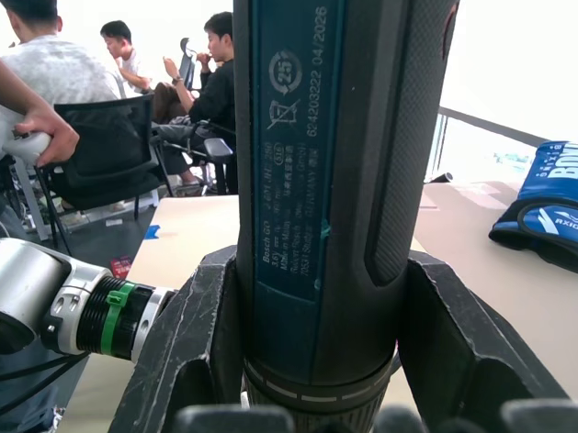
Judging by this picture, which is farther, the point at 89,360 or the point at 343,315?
the point at 89,360

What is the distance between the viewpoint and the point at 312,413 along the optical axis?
0.077 metres

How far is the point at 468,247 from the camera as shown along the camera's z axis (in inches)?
19.68

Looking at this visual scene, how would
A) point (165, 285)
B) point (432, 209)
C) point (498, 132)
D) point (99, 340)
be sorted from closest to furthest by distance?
point (99, 340) → point (165, 285) → point (432, 209) → point (498, 132)

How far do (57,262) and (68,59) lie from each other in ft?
4.540

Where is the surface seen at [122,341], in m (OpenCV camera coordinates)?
(-0.117, 0.088, 0.254)

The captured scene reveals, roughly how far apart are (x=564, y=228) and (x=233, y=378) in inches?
20.81

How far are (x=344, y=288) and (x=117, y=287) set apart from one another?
0.250 meters

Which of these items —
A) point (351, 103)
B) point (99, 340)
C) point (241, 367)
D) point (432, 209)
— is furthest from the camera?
point (432, 209)

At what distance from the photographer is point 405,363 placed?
7.9cm

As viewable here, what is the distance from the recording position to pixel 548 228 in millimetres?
460

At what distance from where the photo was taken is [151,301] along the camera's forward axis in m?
0.265

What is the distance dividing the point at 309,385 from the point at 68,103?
1.552 meters

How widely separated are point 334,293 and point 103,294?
248 millimetres

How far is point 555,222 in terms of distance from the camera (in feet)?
1.524

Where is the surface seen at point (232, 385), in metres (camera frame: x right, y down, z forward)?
(-0.010, 0.032, 0.068)

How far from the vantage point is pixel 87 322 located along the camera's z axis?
255 mm

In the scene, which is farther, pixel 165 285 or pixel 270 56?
pixel 165 285

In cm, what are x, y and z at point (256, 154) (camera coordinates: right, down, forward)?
(-0.5, -1.1, 6.2)

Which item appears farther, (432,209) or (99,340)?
(432,209)

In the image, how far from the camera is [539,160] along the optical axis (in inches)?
23.01

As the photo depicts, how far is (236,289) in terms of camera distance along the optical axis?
7.7cm
